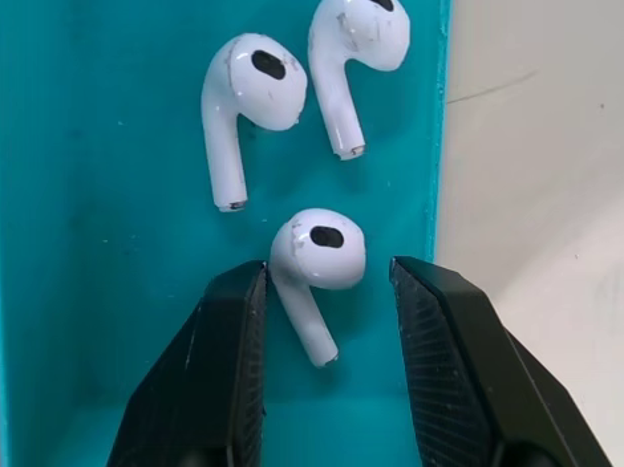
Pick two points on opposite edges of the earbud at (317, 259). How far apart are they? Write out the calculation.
True size ≈ 2.6 cm
Edges: (296, 330), (332, 212)
Size in the image = √((332 - 296)² + (330 - 212)²) = 123 px
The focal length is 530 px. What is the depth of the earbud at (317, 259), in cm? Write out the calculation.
Distance from the camera = focal length × true size / size in the image = 530 × 2.6 / 123 = 11.2 cm
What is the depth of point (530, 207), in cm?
13.3
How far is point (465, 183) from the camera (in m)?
0.13
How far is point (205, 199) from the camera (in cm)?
11.1
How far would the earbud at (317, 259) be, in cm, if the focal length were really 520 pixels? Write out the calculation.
Distance from the camera = focal length × true size / size in the image = 520 × 2.6 / 123 = 11.0 cm
